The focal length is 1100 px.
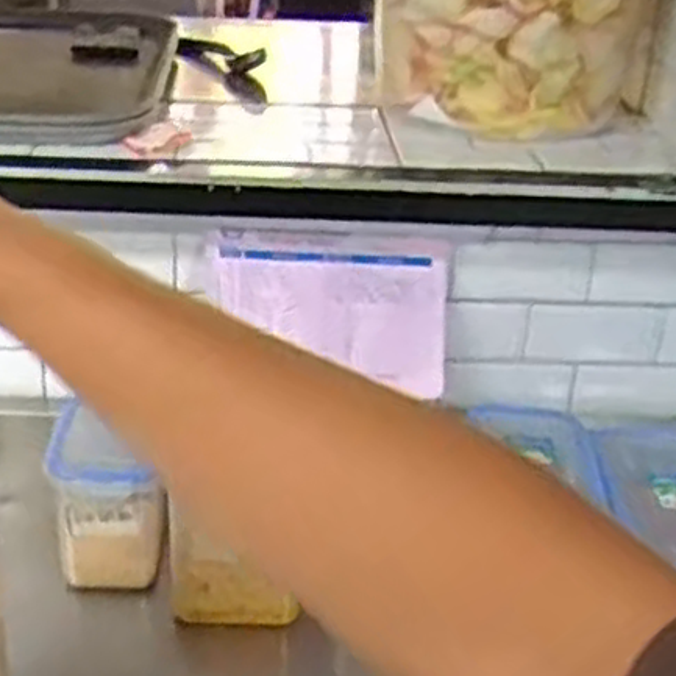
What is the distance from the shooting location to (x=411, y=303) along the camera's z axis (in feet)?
3.152

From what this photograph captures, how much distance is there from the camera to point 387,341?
3.134 ft

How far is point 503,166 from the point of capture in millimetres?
1033

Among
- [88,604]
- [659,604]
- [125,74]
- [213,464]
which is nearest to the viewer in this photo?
[659,604]

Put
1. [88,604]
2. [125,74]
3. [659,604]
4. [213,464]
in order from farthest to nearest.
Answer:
[125,74]
[88,604]
[213,464]
[659,604]

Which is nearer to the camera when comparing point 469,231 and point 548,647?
point 548,647

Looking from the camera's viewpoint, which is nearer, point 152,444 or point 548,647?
point 548,647

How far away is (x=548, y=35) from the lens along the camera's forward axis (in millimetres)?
966

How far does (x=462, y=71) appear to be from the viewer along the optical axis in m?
0.991

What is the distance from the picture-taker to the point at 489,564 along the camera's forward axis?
1.123 feet

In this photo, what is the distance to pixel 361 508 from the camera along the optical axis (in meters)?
0.359

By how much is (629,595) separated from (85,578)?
0.672 m

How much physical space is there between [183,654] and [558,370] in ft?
1.364

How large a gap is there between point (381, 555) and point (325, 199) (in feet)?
2.068

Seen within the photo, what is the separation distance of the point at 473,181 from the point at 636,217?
0.454 ft

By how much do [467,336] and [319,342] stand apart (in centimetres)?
16.0

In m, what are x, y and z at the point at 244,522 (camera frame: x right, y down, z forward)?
(-0.032, 0.063, 0.381)

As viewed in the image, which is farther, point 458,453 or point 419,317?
point 419,317

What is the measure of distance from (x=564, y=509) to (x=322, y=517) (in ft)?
0.253

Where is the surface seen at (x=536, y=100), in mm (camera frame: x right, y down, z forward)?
(179, -215, 998)

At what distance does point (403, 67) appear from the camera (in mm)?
1023

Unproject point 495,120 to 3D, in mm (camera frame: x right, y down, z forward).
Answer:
(145, -200, 1016)

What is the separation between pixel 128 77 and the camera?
3.833 feet
